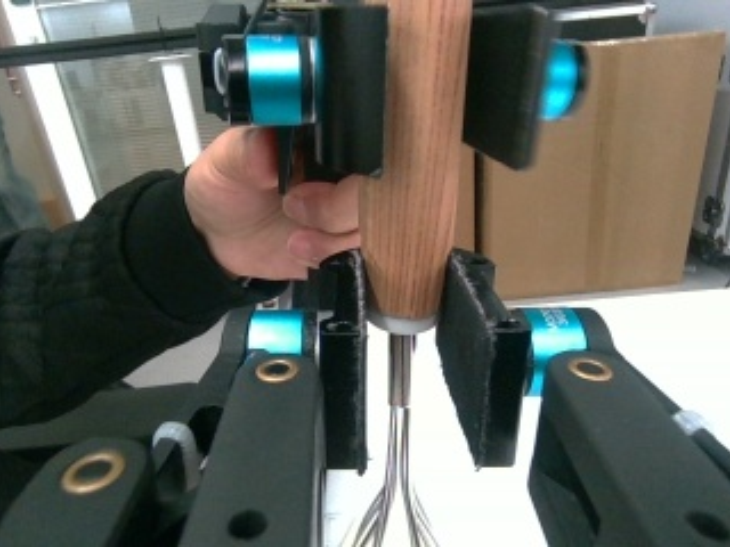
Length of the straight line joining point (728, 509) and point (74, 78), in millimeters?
2746 mm
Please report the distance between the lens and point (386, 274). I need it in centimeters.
10.2 cm
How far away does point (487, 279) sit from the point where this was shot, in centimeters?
9.5 cm
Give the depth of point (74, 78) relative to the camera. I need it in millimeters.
2235 mm
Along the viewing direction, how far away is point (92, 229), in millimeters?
285 mm
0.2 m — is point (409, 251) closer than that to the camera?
yes
